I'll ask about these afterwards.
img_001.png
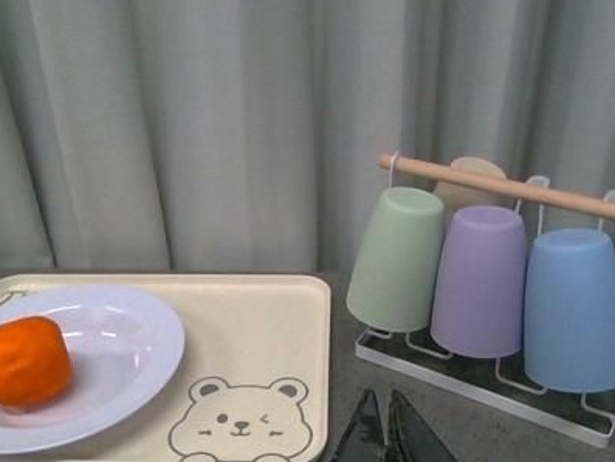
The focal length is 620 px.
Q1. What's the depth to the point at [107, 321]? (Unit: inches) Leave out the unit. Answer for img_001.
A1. 24

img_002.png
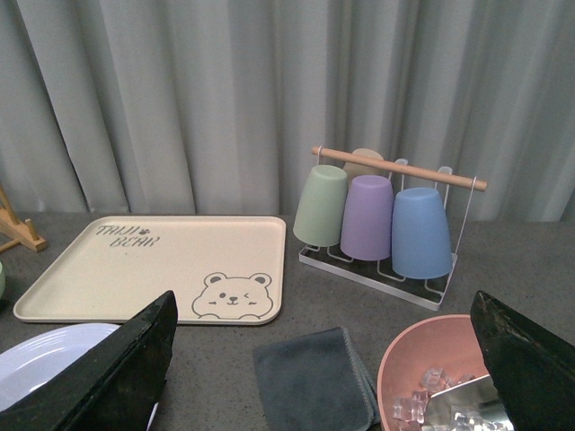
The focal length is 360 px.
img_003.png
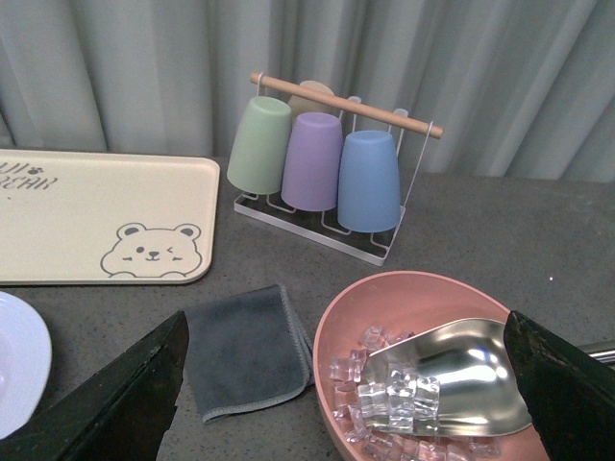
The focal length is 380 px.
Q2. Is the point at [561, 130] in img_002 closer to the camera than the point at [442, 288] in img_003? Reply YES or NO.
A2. NO

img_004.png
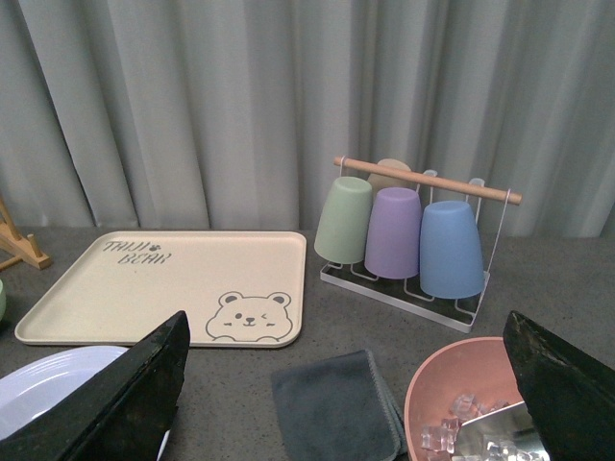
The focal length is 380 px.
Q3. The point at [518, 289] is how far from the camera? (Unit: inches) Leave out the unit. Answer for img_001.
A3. 18

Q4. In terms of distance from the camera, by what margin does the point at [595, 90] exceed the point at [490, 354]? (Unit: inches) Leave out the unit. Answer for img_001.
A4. 5

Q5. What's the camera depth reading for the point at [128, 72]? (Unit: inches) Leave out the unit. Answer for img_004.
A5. 23

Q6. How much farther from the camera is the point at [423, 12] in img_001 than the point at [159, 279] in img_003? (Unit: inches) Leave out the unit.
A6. 7

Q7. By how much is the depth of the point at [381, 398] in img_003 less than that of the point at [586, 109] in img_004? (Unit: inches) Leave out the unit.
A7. 12

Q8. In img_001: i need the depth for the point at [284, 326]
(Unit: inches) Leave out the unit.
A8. 25

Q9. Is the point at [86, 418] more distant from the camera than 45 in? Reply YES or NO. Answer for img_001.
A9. NO

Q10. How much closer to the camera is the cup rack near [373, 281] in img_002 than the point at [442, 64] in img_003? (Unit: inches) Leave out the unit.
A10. 4

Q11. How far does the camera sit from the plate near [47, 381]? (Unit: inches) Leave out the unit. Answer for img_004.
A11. 16

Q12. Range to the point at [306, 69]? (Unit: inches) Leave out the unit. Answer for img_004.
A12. 25

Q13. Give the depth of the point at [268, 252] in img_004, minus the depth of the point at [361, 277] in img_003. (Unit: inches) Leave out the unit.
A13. 7

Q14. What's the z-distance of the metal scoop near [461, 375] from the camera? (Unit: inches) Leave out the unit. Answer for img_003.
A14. 12

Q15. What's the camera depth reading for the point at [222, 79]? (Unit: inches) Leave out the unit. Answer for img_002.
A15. 23

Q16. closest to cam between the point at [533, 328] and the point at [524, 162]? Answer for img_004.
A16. point at [533, 328]

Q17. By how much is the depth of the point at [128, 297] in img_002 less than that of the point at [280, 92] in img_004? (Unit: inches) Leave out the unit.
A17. 3

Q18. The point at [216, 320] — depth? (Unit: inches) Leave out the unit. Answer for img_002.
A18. 19

